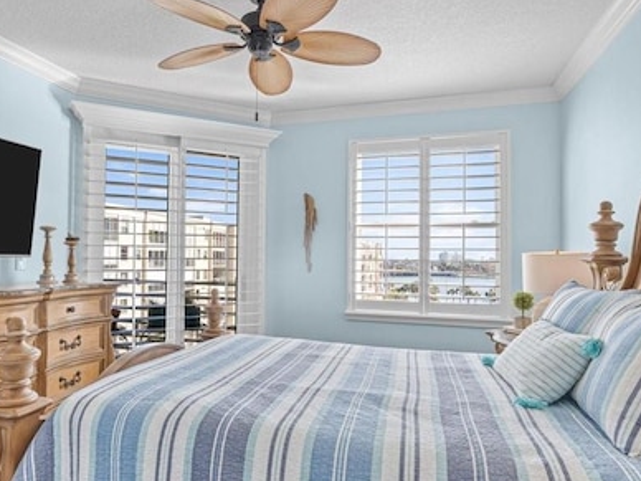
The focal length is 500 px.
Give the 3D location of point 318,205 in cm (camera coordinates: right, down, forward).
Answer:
(-4, -32, 479)

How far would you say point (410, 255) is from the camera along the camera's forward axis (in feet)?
15.0

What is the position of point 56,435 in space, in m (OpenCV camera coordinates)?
(-0.77, 0.57, 1.40)

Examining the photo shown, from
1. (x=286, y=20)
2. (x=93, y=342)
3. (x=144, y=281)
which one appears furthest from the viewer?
(x=144, y=281)

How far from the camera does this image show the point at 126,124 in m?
4.11

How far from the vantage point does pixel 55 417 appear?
4.69 ft

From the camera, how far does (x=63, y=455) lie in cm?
138

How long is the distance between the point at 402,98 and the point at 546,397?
10.8 feet

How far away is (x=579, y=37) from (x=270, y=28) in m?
2.11

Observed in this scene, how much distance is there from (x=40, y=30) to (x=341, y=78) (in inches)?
82.8

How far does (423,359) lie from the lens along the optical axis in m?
2.36

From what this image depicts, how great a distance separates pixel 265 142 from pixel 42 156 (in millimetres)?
1968

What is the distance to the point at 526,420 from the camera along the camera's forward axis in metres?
1.52

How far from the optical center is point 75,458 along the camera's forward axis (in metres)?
1.37

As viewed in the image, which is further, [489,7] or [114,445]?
[489,7]

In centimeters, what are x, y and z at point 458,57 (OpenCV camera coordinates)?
(92, -125, 357)

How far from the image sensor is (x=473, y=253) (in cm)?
444

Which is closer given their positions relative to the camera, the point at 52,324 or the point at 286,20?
the point at 286,20

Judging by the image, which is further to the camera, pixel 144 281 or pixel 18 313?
pixel 144 281

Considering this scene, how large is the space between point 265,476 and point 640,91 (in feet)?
8.66

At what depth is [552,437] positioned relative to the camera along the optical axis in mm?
1386

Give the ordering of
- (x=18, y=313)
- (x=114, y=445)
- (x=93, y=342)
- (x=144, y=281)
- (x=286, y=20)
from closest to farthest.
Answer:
(x=114, y=445) < (x=286, y=20) < (x=18, y=313) < (x=93, y=342) < (x=144, y=281)

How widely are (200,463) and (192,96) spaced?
143 inches
